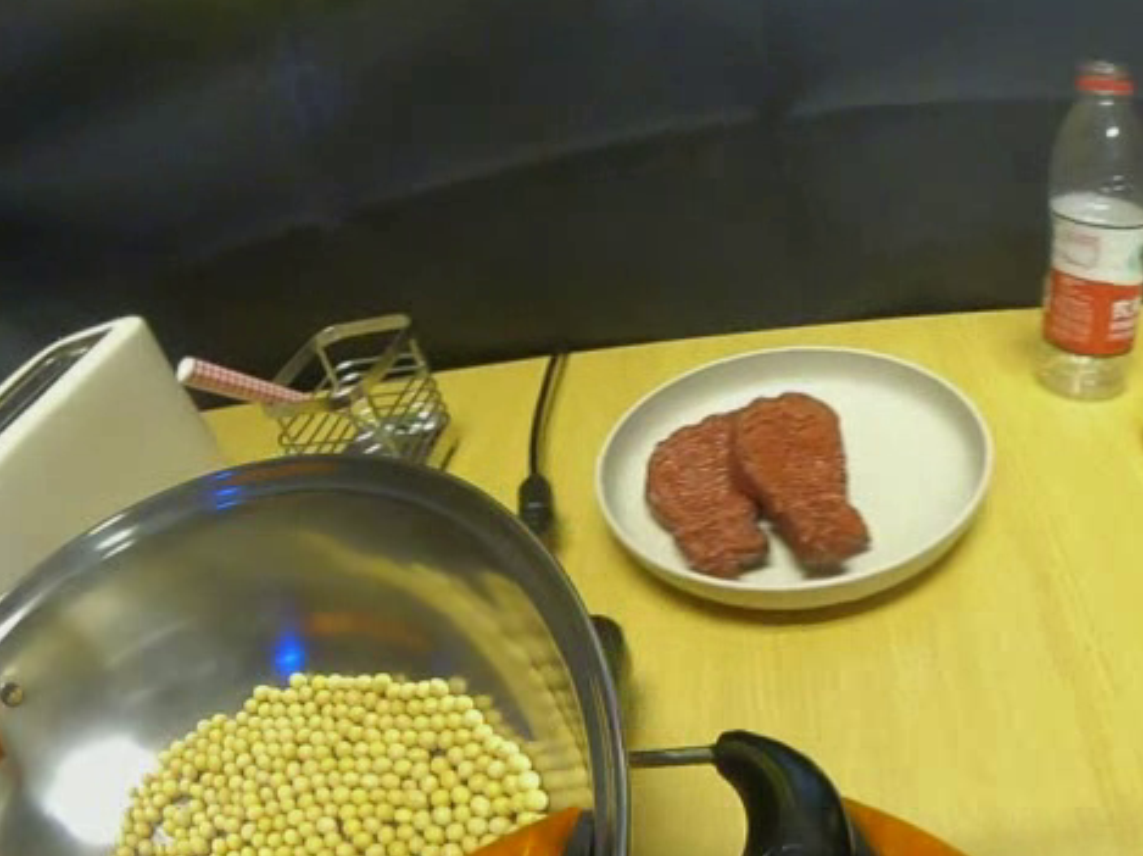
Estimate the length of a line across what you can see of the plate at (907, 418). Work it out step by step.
Actual size ≈ 20.0 cm
Edge pixels: (598, 477), (988, 477)
Size in pixels = 988 - 598 = 390 px
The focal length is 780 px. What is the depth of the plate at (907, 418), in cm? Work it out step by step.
Depth = focal length × actual size / size in pixels = 780 × 20.0 / 390 = 40.0 cm
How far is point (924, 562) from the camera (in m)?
0.33
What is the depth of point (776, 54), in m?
0.42
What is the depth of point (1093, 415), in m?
0.42
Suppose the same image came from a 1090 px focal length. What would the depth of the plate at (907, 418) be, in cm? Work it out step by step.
Depth = focal length × actual size / size in pixels = 1090 × 20.0 / 390 = 55.9 cm
